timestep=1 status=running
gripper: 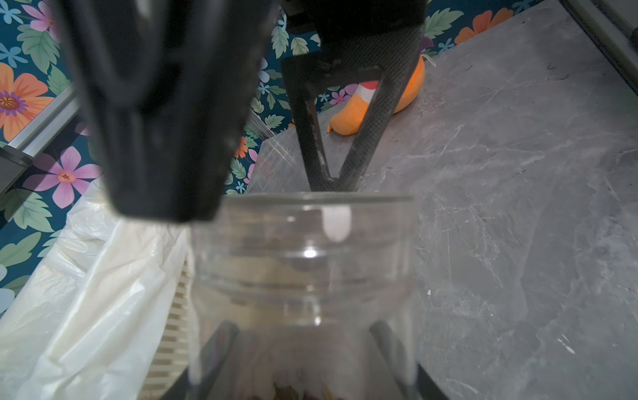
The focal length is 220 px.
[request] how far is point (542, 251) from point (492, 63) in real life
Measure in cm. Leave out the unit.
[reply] 33.0
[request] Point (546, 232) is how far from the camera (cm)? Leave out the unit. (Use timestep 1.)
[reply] 24.7
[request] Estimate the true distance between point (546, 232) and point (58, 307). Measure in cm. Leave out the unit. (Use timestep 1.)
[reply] 54.4
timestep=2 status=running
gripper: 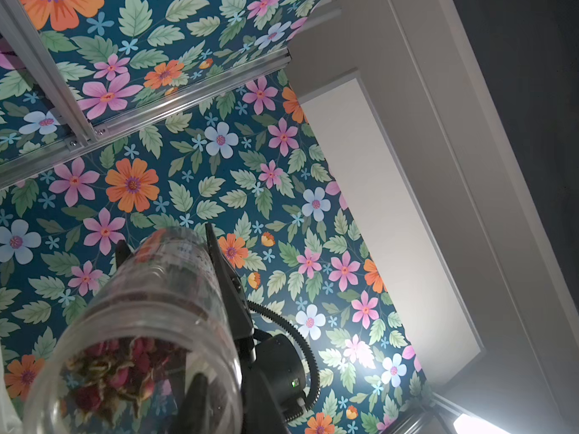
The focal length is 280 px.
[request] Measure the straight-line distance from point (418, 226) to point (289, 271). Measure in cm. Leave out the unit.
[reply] 48.9
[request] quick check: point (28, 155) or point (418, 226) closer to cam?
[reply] point (28, 155)
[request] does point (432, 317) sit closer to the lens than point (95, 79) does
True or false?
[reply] false
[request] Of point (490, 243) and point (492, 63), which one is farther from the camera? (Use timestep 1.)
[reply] point (492, 63)
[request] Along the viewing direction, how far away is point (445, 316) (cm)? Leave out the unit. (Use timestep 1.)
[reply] 26.3
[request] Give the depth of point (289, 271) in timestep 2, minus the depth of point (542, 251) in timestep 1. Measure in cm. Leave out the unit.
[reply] 51.3
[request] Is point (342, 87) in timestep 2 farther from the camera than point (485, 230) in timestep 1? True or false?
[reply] true
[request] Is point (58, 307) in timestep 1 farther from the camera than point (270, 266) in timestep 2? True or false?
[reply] false
